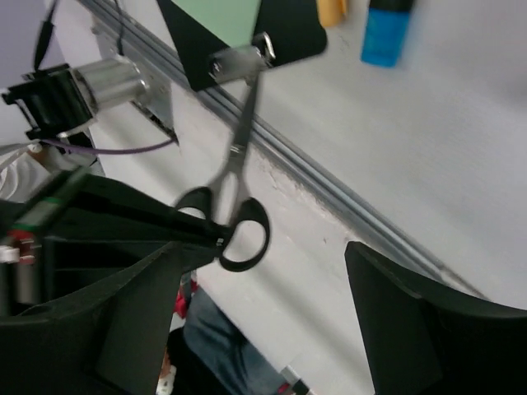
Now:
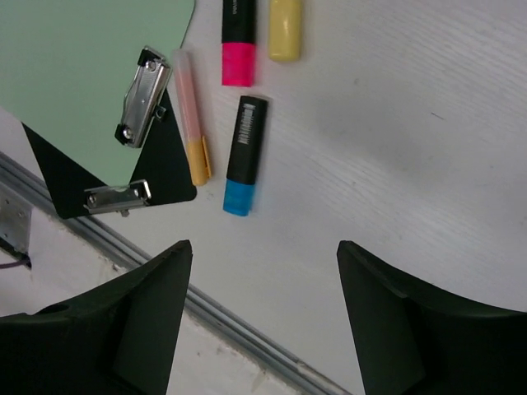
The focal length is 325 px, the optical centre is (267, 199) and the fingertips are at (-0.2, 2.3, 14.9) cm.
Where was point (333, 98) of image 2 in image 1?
out of view
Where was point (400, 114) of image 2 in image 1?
out of view
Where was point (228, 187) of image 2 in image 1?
[370, 25]
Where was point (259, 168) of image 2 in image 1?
out of view
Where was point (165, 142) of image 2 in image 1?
out of view
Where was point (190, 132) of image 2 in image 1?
out of view
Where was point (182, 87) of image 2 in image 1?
out of view
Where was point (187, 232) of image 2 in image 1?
[315, 101]
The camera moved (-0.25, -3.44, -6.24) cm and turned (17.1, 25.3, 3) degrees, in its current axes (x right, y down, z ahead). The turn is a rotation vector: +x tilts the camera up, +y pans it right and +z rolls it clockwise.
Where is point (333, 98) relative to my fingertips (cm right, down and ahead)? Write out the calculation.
Match in image 1: out of view, so can't triangulate
Depth by eye ≈ 24.8 cm
Right of the camera = (x - centre x) × depth / focal length = (333 - 267) × 24.8 / 325 = 5.0 cm
Down from the camera = (y - centre y) × depth / focal length = (98 - 199) × 24.8 / 325 = -7.7 cm
Offset = (right, down, depth) - fingertips = (5.0, -7.7, 24.8) - (-0.2, 2.3, 14.9) = (5.2, -10.0, 9.9) cm
Between the fingers? no
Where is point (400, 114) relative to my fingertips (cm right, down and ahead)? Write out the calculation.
Match in image 1: out of view, so can't triangulate
Depth by eye ≈ 23.4 cm
Right of the camera = (x - centre x) × depth / focal length = (400 - 267) × 23.4 / 325 = 9.6 cm
Down from the camera = (y - centre y) × depth / focal length = (114 - 199) × 23.4 / 325 = -6.1 cm
Offset = (right, down, depth) - fingertips = (9.6, -6.1, 23.4) - (-0.2, 2.3, 14.9) = (9.8, -8.4, 8.5) cm
Between the fingers? no
